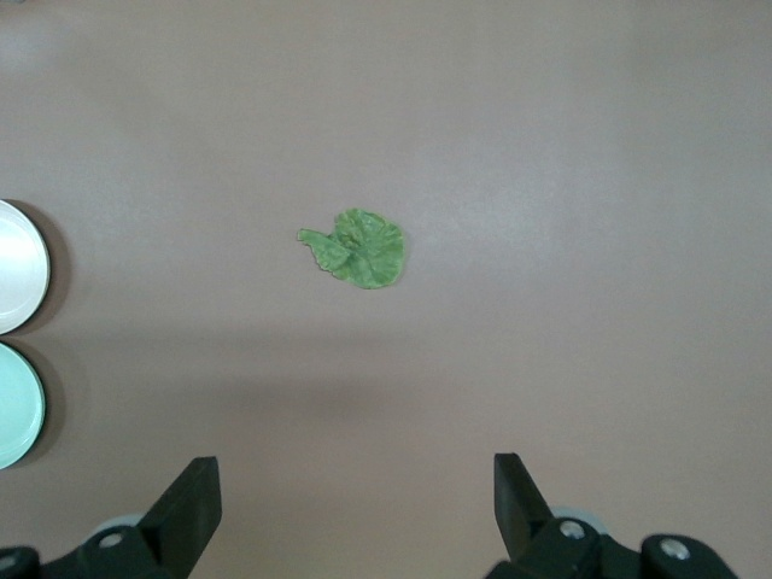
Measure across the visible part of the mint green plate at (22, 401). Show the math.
True size ≈ 14.4 cm
Opposite edges: (22, 356), (22, 456)
Size in pixels = 456 - 356 = 100 px
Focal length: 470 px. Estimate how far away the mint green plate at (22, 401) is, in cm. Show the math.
Distance = focal length · true size / size in pixels = 470 · 14.4 / 100 = 67.7 cm
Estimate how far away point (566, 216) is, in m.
0.629
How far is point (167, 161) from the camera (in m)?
0.654
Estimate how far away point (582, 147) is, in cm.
62.3
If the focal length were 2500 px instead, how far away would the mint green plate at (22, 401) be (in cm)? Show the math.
Distance = focal length · true size / size in pixels = 2500 · 14.4 / 100 = 360.0 cm
